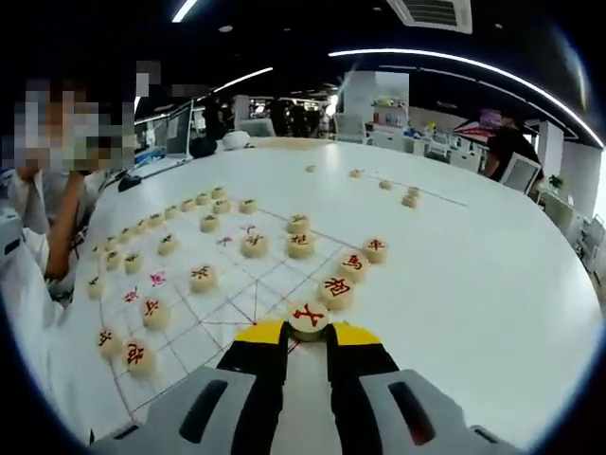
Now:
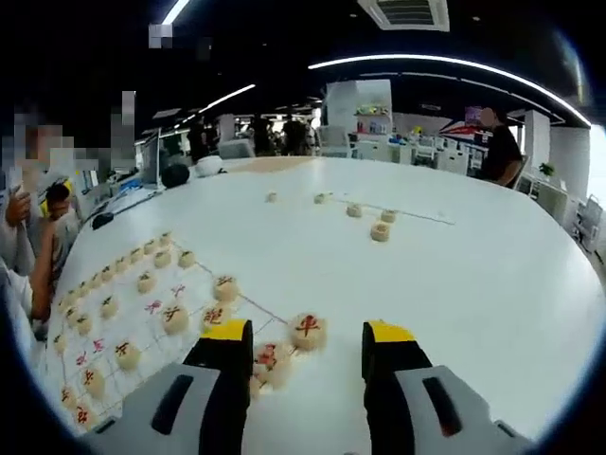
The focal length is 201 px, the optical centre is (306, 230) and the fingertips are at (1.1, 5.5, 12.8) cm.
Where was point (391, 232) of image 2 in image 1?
[418, 204]
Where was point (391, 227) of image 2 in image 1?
[417, 200]
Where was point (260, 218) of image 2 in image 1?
[295, 186]
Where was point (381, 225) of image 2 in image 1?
[410, 196]
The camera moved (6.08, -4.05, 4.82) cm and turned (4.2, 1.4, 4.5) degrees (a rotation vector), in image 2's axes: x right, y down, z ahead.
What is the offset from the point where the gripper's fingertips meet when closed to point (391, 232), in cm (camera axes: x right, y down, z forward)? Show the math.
Match in image 1: (418, 204)
Lens distortion: too large to triangulate
Depth ~ 26.6 cm
Right of the camera ~ 12.1 cm
Down from the camera ~ 0.3 cm
Offset = (right, down, depth) - fingertips = (12.1, 0.3, 26.6) - (1.1, 5.5, 12.8) = (11.0, -5.2, 13.8) cm
Between the fingers? no
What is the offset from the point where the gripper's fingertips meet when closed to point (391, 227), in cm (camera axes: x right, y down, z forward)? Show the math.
Match in image 1: (417, 200)
Lens distortion: too large to triangulate
Depth ~ 27.9 cm
Right of the camera ~ 12.6 cm
Down from the camera ~ -0.4 cm
Offset = (right, down, depth) - fingertips = (12.6, -0.4, 27.9) - (1.1, 5.5, 12.8) = (11.5, -5.9, 15.1) cm
Between the fingers? no
